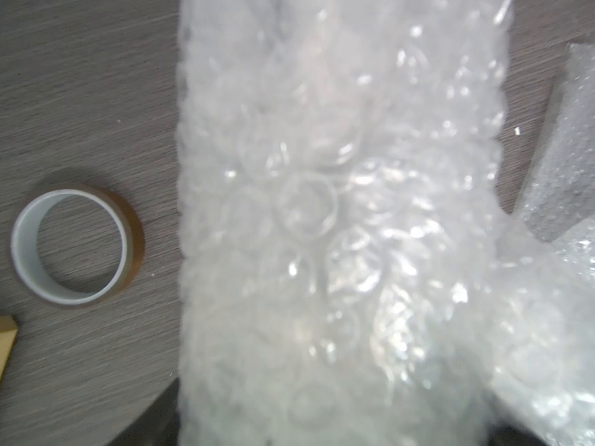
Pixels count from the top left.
Say whether the surface at (85, 183) is located less than 130 mm from the camera that shot this. (yes/no)

No.

How far does the camera sit from the surface at (72, 274), in millimetres?

220 mm.

Has the surface at (160, 40) got more than 300 mm of space between it and the camera? (yes/no)

No.

Where along the depth axis is the surface at (157, 236), counting from the camera, in millimetres?

217 mm.

What is the distance between the camera and the surface at (45, 301), in millimetres?

206 mm.

Range to the surface at (100, 432), in millimetres?

229 mm.

From this vantage point, how far off is the surface at (47, 397), in millimetres?

224 mm.

